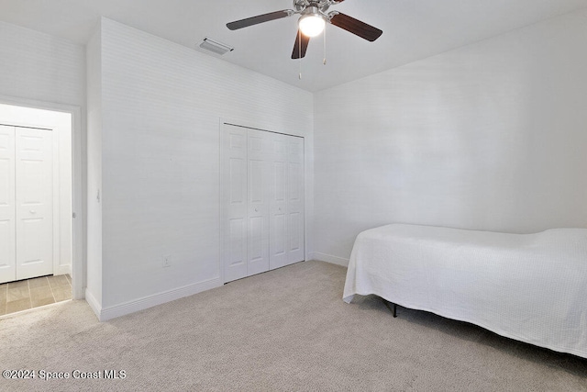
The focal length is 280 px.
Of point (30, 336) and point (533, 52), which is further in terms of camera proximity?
point (533, 52)

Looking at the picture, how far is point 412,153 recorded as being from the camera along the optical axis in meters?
3.57

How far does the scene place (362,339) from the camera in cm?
224

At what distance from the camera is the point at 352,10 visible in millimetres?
2447

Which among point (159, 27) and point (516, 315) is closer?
point (516, 315)

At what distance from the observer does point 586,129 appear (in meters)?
2.49

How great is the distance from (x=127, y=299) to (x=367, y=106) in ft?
12.1

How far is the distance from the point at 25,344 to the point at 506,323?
3.59 metres

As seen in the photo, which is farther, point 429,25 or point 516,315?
point 429,25

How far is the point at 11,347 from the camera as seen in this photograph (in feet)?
6.98

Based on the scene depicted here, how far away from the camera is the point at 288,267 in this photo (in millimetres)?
4223

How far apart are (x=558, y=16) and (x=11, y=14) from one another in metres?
4.90

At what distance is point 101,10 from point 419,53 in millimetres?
3242

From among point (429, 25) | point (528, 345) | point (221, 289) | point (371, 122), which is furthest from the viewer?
point (371, 122)

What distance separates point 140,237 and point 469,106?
373cm

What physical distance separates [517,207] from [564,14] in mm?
1788

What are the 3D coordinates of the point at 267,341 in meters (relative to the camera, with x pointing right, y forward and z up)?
(-0.21, 2.22, -1.14)

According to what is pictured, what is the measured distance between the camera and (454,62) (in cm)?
319

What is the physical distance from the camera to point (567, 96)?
8.42ft

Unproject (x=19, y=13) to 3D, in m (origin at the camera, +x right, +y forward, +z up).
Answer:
(-2.40, 2.47, 1.60)

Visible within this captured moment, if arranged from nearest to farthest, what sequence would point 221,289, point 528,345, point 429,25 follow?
point 528,345
point 429,25
point 221,289

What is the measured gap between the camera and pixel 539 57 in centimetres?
269

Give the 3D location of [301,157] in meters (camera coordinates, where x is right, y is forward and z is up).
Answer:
(0.13, 4.53, 0.62)
